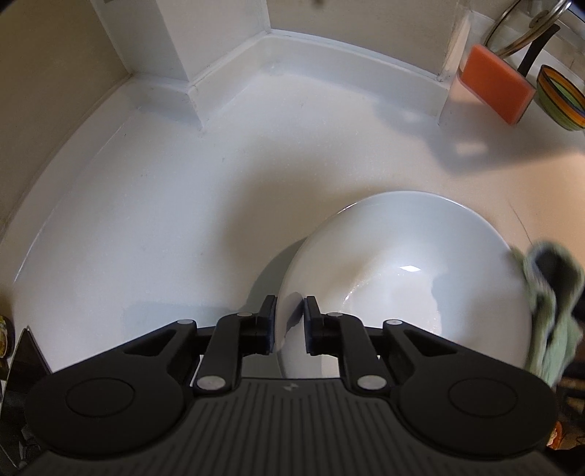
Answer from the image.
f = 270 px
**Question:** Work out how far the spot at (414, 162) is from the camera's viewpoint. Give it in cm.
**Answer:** 25.2

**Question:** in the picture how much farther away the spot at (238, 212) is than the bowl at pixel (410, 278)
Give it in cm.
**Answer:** 5.2

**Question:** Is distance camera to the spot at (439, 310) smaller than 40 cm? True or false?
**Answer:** true

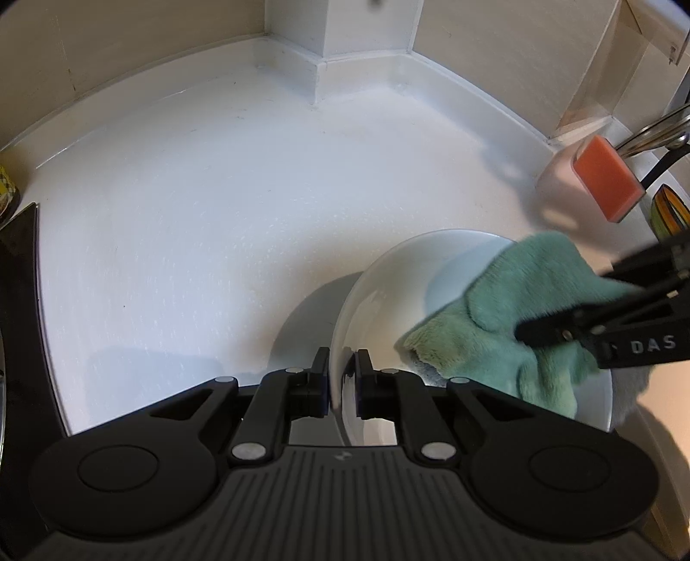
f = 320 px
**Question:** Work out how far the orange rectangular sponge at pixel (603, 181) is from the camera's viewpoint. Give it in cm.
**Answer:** 32.0

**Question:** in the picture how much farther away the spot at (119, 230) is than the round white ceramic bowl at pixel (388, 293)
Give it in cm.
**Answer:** 6.2

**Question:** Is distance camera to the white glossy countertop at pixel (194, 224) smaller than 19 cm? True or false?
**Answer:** false

